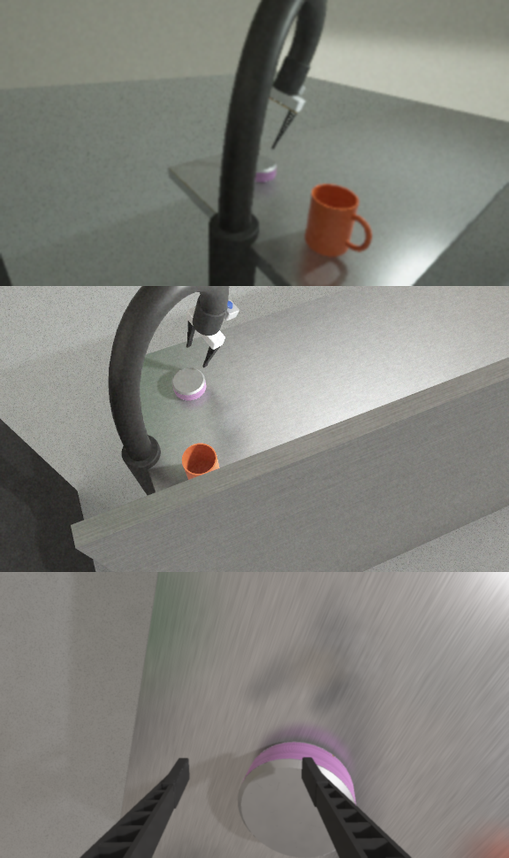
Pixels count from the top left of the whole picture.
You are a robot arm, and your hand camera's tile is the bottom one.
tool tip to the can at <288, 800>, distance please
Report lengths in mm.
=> 54 mm
